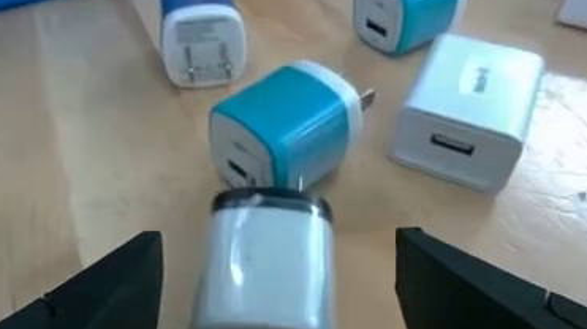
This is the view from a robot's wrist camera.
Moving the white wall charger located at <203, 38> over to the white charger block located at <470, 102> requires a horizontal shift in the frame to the right.
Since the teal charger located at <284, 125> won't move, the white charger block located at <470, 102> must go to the left in the image to meet it.
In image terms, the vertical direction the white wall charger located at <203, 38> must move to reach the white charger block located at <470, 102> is down.
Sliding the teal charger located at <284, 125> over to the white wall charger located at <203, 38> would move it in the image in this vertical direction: up.
